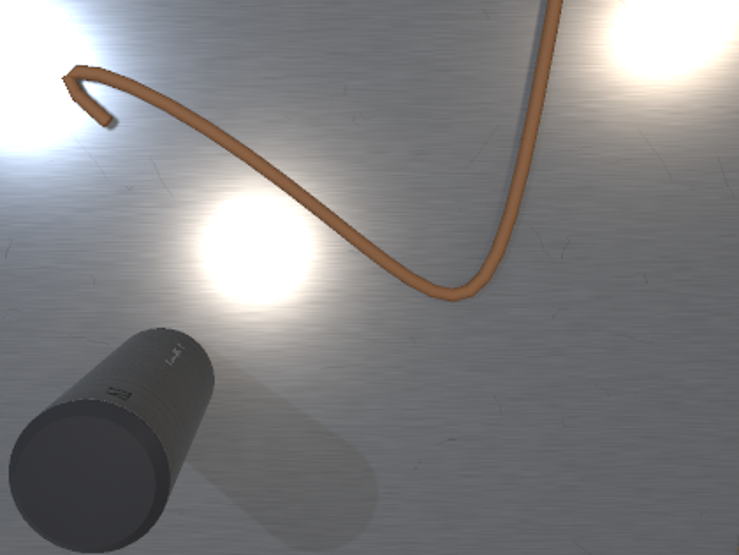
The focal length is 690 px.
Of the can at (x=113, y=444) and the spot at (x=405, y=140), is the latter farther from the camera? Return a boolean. True
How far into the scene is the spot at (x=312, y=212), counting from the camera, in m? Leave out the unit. 0.338
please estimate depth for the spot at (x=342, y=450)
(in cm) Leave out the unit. 35.9
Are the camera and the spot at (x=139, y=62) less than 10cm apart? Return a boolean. False
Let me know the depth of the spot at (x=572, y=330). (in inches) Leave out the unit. 14.4
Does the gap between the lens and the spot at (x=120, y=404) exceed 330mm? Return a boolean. False
